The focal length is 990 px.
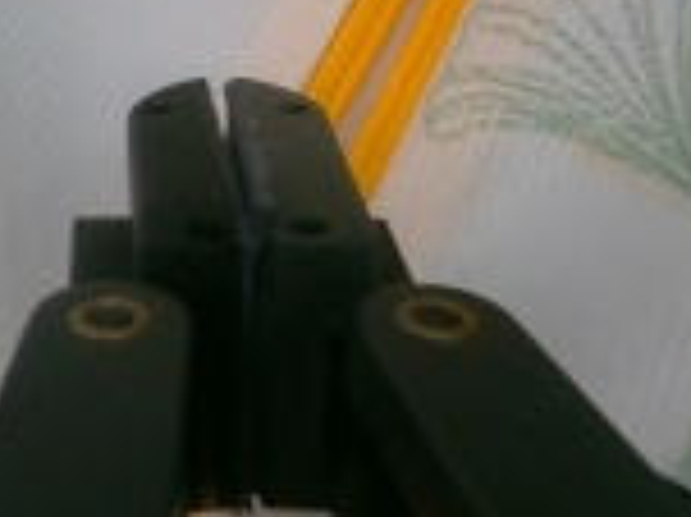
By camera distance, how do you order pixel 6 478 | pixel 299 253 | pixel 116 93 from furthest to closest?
pixel 116 93 → pixel 299 253 → pixel 6 478

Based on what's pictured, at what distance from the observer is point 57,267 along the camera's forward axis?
10.8 cm

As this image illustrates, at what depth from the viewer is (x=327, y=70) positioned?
117mm

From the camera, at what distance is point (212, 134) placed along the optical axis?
0.287 ft

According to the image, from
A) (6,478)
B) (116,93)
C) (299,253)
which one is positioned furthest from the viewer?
(116,93)

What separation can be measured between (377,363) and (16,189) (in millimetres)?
61

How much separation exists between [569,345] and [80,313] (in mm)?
62

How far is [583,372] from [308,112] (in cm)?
4.2

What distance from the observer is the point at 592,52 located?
0.121 meters

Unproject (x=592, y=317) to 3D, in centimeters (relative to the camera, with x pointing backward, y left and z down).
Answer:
(-11.3, -2.5, 0.6)

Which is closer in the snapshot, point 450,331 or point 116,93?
point 450,331

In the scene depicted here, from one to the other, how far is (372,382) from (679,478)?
5.5 cm

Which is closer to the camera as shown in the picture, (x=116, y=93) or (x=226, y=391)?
(x=226, y=391)

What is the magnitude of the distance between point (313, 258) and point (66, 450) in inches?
0.99

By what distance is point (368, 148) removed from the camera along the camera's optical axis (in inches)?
4.53

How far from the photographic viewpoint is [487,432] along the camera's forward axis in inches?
2.40

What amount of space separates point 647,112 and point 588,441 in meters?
0.068

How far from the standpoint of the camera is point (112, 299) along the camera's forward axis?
6.8 cm

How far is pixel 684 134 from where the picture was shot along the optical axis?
0.393 feet

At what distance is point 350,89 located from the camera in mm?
117

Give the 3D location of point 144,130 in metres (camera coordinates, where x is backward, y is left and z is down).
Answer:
(-0.088, 0.018, -0.012)

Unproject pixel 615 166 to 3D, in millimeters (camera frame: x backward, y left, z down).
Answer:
(-118, -29, -10)

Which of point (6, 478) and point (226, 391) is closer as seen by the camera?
point (6, 478)
